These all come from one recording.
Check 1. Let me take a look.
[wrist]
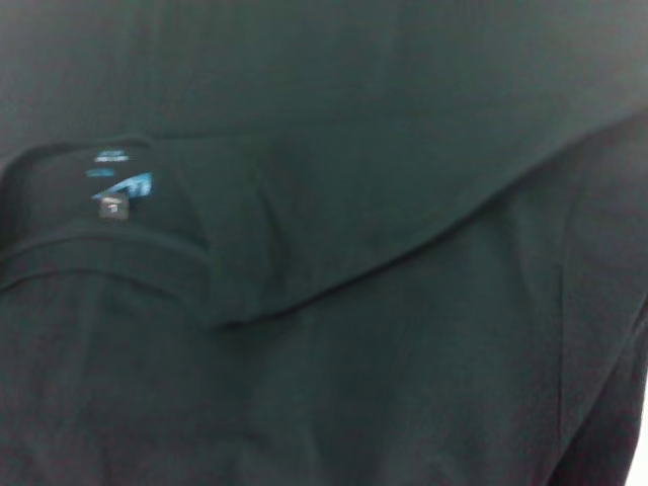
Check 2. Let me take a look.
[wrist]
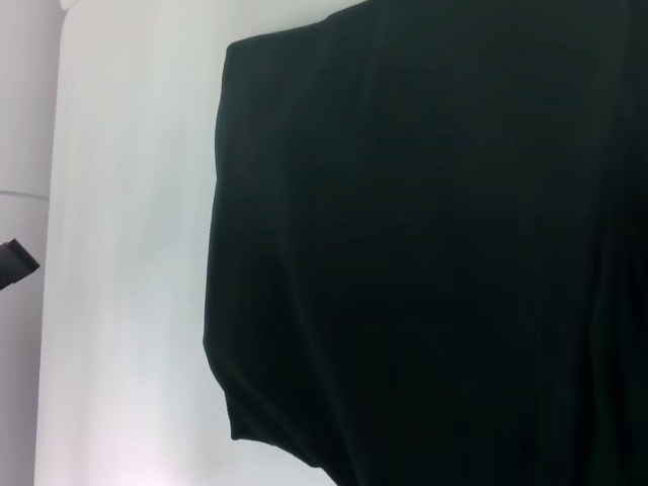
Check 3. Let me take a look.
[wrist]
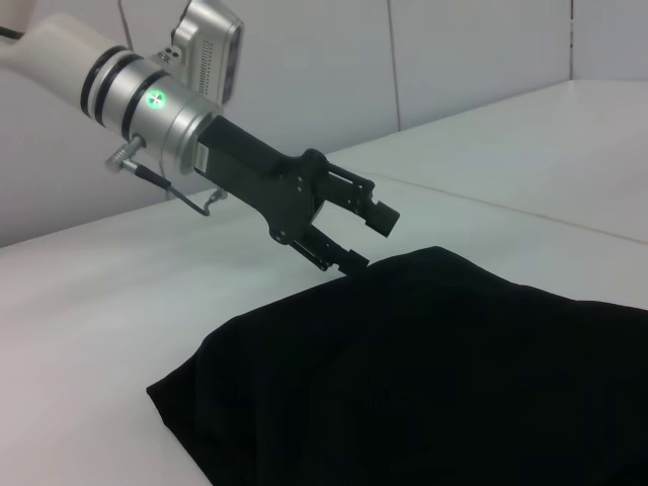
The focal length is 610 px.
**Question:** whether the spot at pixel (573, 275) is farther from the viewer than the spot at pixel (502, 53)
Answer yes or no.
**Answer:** No

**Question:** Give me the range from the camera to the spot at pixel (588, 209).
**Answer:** ~0.585 meters

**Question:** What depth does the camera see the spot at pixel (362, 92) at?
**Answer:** ~1.003 meters

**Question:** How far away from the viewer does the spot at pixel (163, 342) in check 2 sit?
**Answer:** ~0.498 meters

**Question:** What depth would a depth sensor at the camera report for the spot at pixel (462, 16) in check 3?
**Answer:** ~1.050 meters

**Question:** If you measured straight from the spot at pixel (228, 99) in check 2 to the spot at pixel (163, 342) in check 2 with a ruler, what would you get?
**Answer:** ~0.225 meters

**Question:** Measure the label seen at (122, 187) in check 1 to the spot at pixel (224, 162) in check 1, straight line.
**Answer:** ~0.065 meters

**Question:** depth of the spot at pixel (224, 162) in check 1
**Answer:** ~0.316 meters

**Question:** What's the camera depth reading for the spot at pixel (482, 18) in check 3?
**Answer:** ~1.071 meters

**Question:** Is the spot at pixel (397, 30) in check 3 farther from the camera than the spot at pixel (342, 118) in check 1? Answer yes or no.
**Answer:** Yes

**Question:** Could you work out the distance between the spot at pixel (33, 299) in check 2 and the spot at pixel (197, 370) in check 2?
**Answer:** ~0.459 meters

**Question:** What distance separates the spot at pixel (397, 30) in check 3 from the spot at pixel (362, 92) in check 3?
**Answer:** ~0.112 meters

